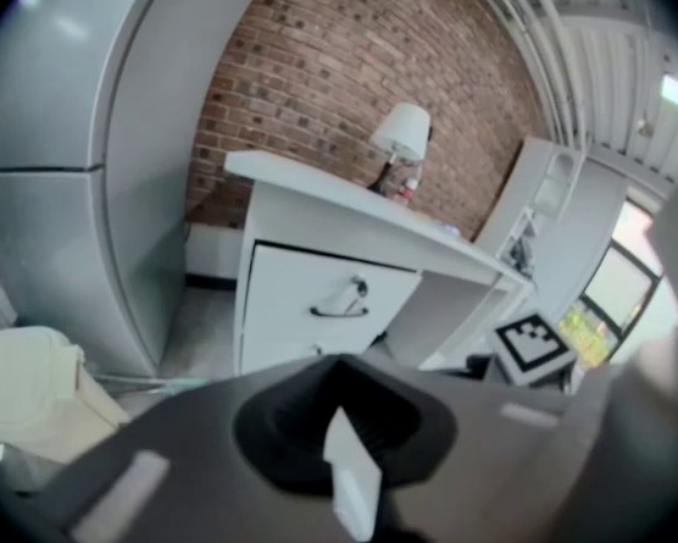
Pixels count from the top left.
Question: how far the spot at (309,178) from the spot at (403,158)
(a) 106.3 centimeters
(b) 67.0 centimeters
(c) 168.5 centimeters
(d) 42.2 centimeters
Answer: (b) 67.0 centimeters

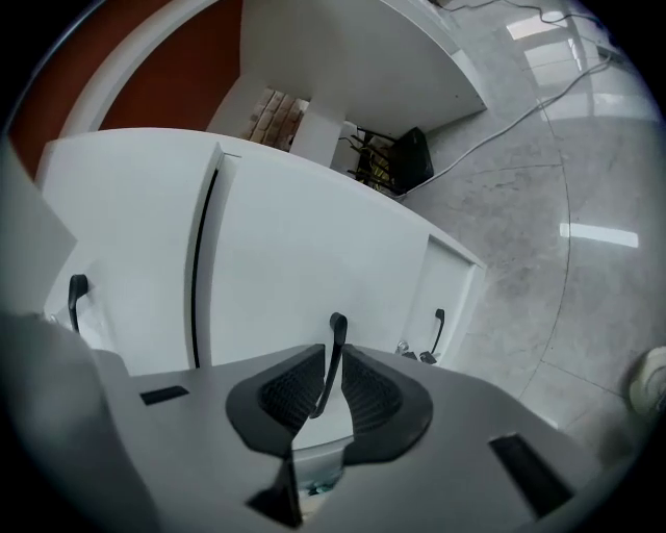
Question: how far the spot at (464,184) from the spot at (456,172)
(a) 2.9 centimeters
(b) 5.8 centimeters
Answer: (b) 5.8 centimeters

